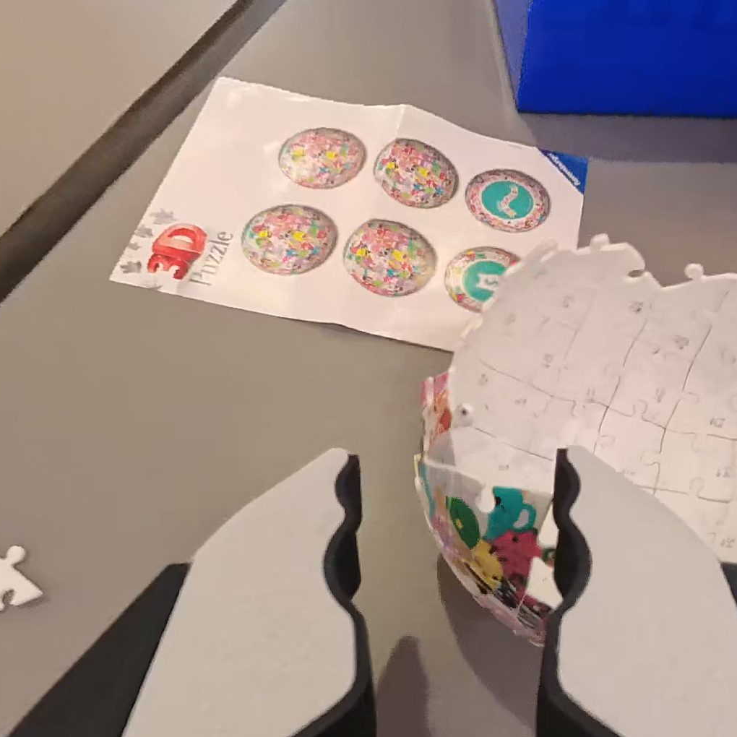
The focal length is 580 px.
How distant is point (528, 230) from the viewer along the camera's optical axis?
317mm

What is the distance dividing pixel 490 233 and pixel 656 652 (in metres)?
0.27

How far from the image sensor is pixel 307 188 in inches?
13.18

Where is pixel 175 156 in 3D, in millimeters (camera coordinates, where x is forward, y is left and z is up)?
(348, 92, 101)

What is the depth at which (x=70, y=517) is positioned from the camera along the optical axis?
0.24 m

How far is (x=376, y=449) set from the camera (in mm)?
248

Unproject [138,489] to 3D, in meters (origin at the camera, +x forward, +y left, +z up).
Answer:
(0.242, 0.088, -0.050)

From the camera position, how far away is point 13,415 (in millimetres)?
264

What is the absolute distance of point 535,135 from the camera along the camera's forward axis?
35.7cm

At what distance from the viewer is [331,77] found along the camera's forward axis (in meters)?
0.38

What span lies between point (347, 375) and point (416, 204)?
109 mm

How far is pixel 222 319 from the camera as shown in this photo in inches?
11.37

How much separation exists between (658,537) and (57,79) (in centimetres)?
39.6

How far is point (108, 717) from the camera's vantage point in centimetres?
6.7

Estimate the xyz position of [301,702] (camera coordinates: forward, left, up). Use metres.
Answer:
(0.065, 0.008, -0.040)
